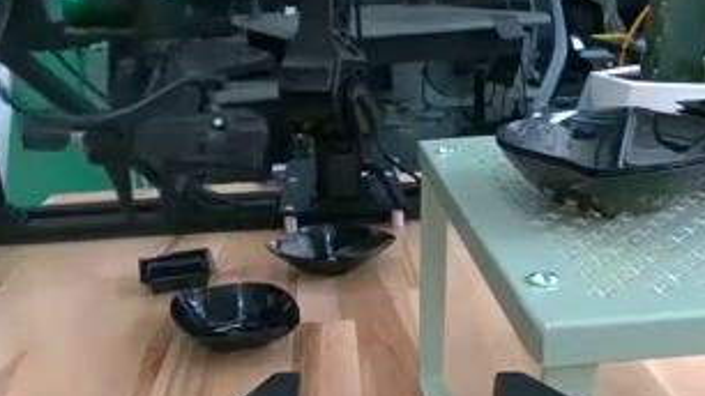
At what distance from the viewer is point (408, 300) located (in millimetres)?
567

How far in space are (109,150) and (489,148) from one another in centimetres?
29.7

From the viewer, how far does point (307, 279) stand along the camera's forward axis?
617mm

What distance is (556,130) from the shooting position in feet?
0.938

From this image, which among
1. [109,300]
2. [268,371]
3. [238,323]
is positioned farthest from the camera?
[109,300]

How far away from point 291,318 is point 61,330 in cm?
18.3

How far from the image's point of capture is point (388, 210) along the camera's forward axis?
2.442 feet

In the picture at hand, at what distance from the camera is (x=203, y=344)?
19.26 inches

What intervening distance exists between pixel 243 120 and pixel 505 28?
929mm

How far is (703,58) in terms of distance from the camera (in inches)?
25.42

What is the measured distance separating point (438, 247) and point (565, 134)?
0.138 meters

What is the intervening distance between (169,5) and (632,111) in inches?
13.41

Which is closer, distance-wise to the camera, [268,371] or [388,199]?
[268,371]

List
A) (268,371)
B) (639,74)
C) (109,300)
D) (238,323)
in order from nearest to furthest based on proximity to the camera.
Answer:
(268,371)
(238,323)
(109,300)
(639,74)

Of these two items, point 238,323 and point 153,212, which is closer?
point 238,323

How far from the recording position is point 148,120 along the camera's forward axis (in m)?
0.532

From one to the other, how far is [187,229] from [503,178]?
0.492m

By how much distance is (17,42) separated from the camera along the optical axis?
487 mm

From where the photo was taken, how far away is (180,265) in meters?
0.626

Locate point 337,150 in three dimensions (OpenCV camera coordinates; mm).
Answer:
(-15, -44, 731)

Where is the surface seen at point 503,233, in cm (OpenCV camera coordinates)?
(5.1, 1.3, 25.7)

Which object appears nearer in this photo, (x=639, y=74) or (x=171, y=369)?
(x=171, y=369)

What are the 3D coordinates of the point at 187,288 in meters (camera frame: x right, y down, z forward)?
(-0.136, 0.076, 0.613)
